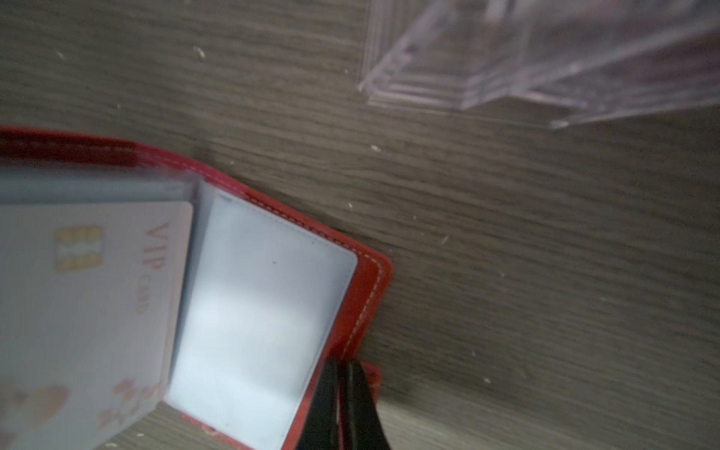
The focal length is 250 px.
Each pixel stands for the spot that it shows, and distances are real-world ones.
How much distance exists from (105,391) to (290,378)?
0.063m

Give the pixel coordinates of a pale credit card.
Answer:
(89, 312)

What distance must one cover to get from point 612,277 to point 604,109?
0.046 metres

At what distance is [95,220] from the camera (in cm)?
6.9

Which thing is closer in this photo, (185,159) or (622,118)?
(622,118)

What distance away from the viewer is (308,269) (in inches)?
3.64

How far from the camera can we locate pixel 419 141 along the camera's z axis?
0.260 feet

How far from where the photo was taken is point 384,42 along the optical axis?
0.076 metres

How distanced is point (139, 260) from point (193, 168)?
0.035 metres

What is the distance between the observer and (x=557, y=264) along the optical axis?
0.078 m

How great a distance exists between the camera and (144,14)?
0.287ft

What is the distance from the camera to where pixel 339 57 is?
3.10 inches

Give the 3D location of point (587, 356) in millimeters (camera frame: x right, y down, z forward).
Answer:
(79, 39, 82)

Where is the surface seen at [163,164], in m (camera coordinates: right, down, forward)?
(-0.069, -0.022, 0.095)

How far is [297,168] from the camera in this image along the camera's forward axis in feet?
0.288

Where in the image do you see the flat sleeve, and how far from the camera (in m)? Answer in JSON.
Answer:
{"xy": [265, 312], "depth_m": 0.098}

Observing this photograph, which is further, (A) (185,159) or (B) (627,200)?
(A) (185,159)

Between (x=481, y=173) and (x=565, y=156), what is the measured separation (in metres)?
0.023
